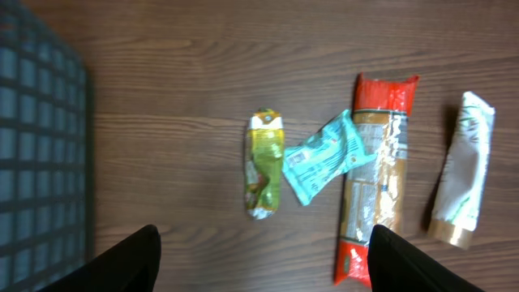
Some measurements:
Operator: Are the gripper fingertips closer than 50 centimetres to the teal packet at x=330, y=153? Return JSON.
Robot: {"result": true}
